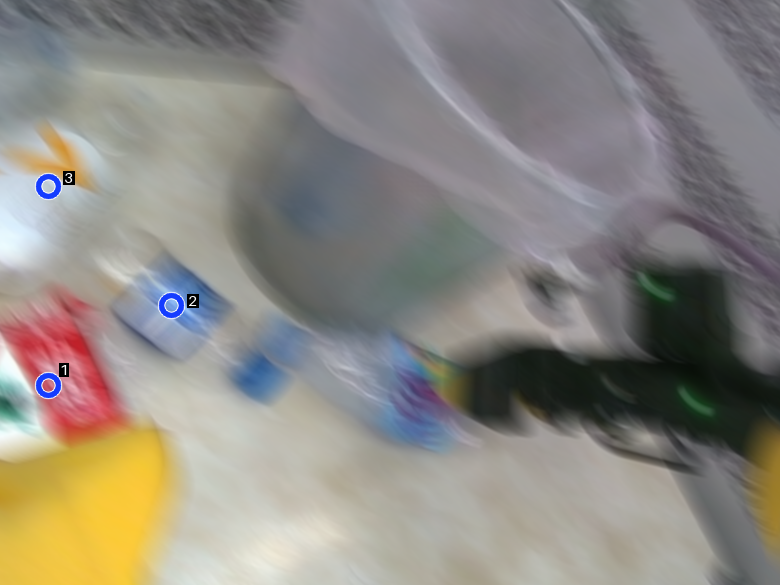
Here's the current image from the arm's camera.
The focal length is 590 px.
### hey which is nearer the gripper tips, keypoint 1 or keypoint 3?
keypoint 1

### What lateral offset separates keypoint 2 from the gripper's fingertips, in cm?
19.9 centimetres to the left

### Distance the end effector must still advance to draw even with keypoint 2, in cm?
around 26.6 centimetres

